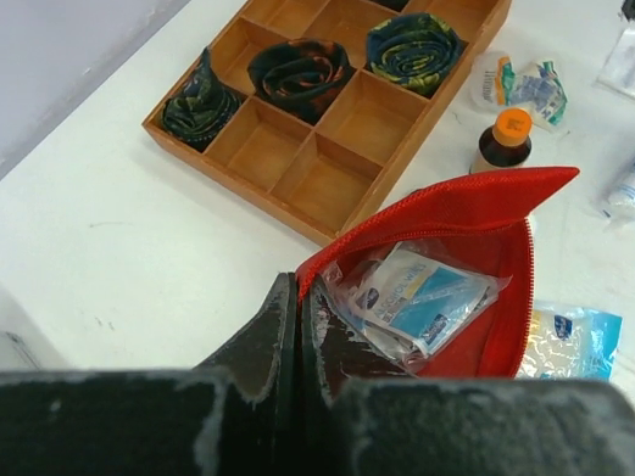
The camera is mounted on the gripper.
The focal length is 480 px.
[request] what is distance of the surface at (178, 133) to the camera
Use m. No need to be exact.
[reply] Approximately 0.48 m.
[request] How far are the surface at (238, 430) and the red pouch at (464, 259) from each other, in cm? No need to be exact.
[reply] ~18 cm
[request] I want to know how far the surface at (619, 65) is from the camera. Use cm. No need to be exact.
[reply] Depth: 50 cm.
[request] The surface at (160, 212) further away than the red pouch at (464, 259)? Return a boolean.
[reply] True
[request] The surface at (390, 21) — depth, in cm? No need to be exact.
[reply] The camera is 48 cm from the surface at (390, 21).
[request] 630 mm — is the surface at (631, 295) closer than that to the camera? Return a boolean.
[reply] True
